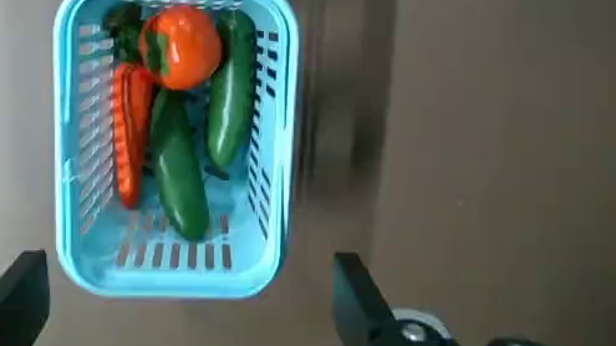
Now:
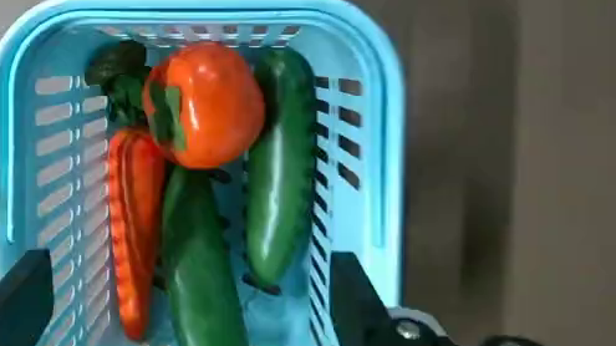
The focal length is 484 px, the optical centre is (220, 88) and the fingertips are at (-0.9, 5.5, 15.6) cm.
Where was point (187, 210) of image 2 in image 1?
[167, 119]
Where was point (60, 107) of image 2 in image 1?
[89, 45]
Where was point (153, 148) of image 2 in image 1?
[146, 75]
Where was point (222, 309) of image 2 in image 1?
[191, 179]
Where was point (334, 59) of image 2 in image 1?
[265, 19]
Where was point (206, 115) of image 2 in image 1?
[183, 53]
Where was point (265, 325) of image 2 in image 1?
[218, 198]
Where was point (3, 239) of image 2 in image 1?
[64, 121]
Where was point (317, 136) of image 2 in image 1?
[256, 69]
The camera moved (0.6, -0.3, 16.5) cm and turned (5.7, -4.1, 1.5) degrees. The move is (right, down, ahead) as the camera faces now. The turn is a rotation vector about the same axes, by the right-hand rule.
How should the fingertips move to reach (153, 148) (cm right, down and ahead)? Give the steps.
Match in image 1: (146, 75)
Lens distortion: small
Without the rotation = (146, 75) rotated by (-5.7, 4.1, -1.5) degrees = (181, 125)
Parallax in x = 181 − 153 = 28 px
Pixels from centre = 181 − 220 = -39 px
Depth = (focal length × move right − pixels from centre × move ahead) ÷ parallax = (484 × 0.6 − (-39) × 16.5) ÷ 28 = (290.4 − (-643.5)) ÷ 28 = 933.9 ÷ 28 = 33.4 cm
Right of the camera = (x − centre x) × depth ÷ focal length = (153 − 220) × 33.4 ÷ 484 = -4.6 cm
Down from the camera = (y − centre y) × depth ÷ focal length = (148 − 88) × 33.4 ÷ 484 = 4.1 cm
Offset = (right, down, depth) − fingertips = (-4.6, 4.1, 33.4) − (-0.9, 5.5, 15.6) = (-3.7, -1.4, 17.8) cm
Would the fingertips close on that exact spot? no
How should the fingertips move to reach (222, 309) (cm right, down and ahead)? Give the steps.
Match in image 1: (191, 179)
Lens distortion: small
Without the rotation = (191, 179) rotated by (-5.7, 4.1, -1.5) degrees = (228, 230)
Parallax in y = 230 − 309 = -79 px
Pixels from centre = 230 − 88 = 142 px
Depth = (focal length × move down − pixels from centre × move ahead) ÷ parallax = (484 × (-0.3) − 142 × 16.5) ÷ (-79) = (-145.2 − 2343) ÷ (-79) = -2488.2 ÷ (-79) = 31.5 cm
Right of the camera ≈ 0.1 cm
Down from the camera ≈ 14.5 cm
Offset = (right, down, depth) − fingertips = (0.1, 14.5, 31.5) − (-0.9, 5.5, 15.6) = (1.0, 9.0, 15.9) cm
Would the fingertips close on that exact spot? no
